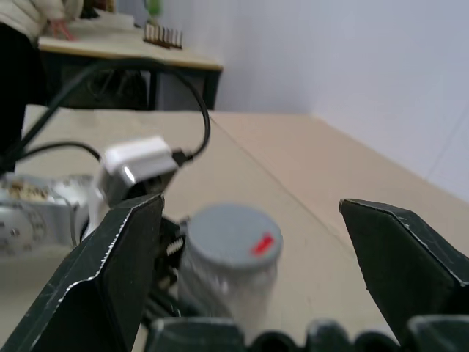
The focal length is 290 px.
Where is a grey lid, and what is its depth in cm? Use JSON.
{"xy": [233, 236], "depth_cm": 15.2}
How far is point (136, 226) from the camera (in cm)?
7.6
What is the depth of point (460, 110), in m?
0.597
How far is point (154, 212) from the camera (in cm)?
9.1
